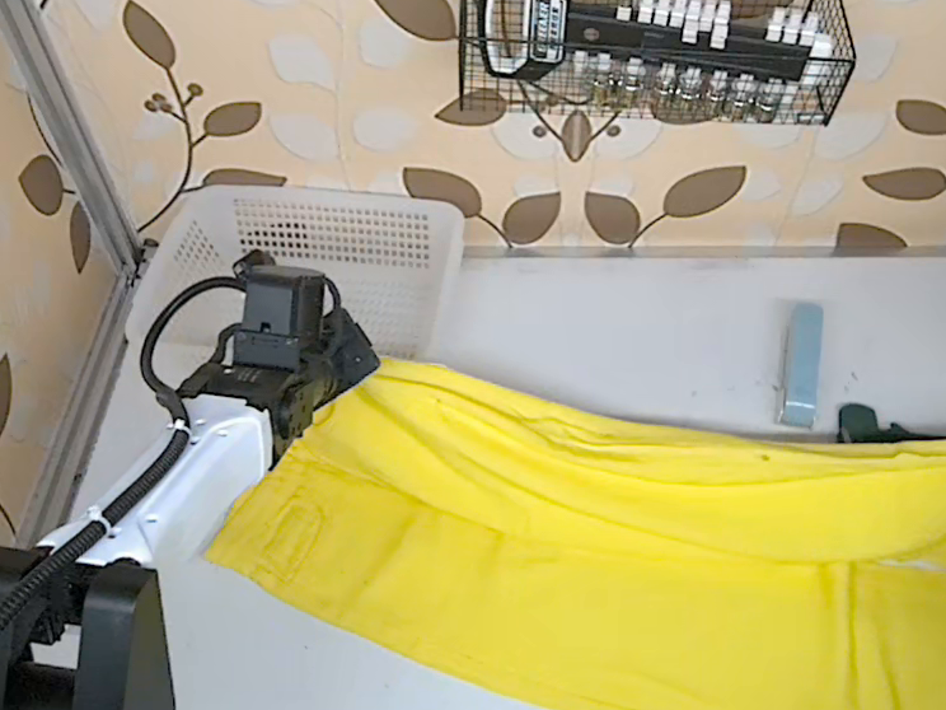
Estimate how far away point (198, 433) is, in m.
0.60
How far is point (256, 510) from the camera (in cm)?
98.7
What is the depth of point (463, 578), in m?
0.94
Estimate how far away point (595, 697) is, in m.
0.86
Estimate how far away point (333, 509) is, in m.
0.99
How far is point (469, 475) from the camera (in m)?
0.95
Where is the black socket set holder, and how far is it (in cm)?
(530, 20), 86.4 cm
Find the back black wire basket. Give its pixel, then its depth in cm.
(580, 12), 85.1 cm
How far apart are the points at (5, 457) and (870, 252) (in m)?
1.06
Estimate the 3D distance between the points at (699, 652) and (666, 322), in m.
0.43
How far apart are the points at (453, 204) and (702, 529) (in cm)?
48.7
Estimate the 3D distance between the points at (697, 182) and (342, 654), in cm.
69.5
